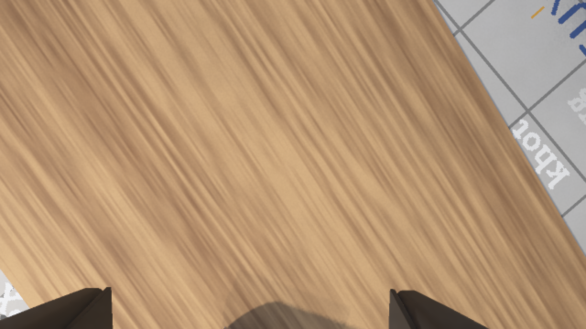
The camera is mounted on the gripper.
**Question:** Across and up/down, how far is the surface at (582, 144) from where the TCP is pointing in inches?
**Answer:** 5.3 in to the right / 1.4 in up

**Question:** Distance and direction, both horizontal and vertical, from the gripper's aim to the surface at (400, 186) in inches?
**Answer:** 2.2 in to the right / 0.7 in up

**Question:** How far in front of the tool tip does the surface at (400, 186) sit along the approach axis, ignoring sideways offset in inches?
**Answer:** ~3.2 in

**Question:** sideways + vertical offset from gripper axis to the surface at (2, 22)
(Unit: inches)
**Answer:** 4.1 in to the left / 3.4 in up

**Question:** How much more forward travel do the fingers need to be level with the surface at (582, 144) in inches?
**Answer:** ~3.3 in

